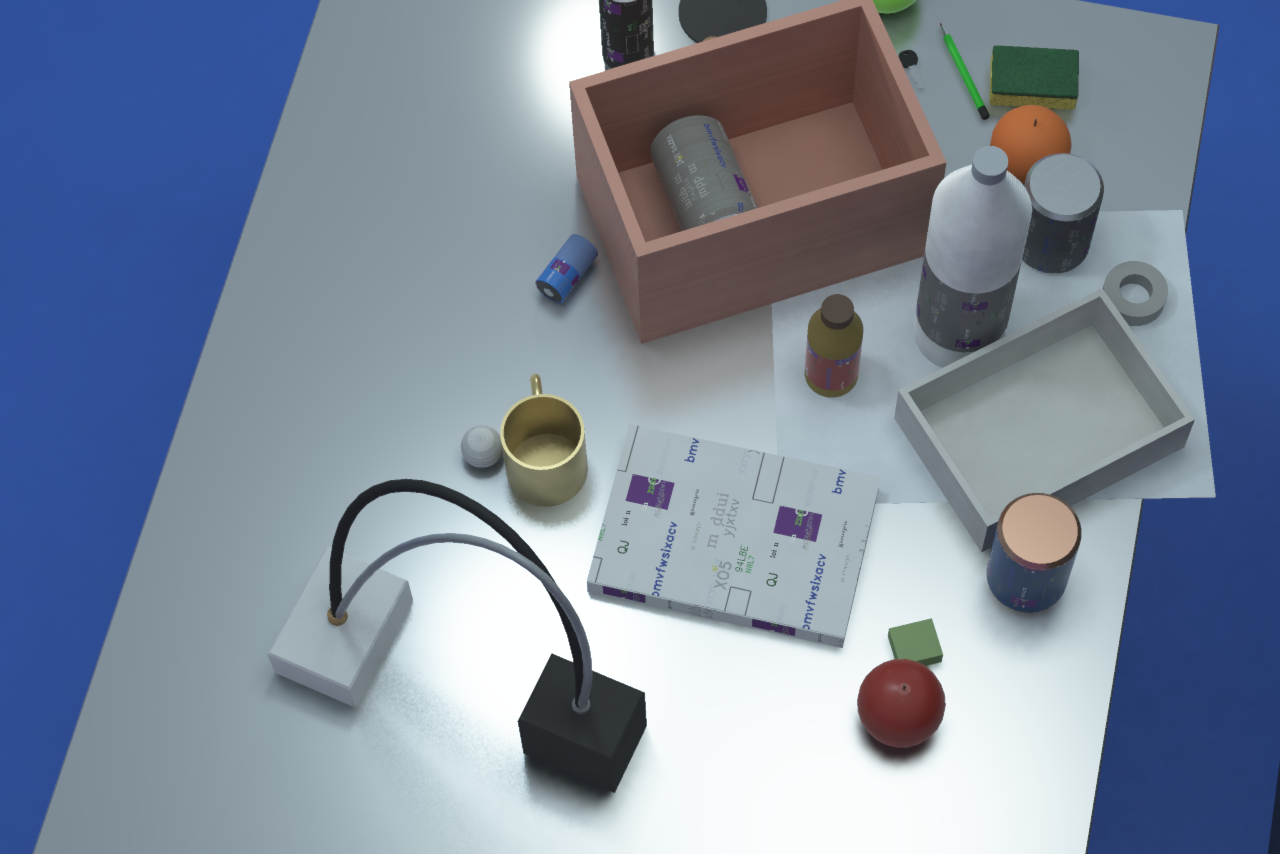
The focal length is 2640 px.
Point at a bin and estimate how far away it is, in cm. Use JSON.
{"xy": [1043, 414], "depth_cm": 249.9}
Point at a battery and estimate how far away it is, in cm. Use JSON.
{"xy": [566, 268], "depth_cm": 254.6}
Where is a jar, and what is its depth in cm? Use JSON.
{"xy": [700, 172], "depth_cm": 251.6}
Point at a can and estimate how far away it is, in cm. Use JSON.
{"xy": [1061, 212], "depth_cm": 247.1}
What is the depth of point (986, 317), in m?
2.43
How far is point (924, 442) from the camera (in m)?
2.45
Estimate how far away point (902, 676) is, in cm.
231.6
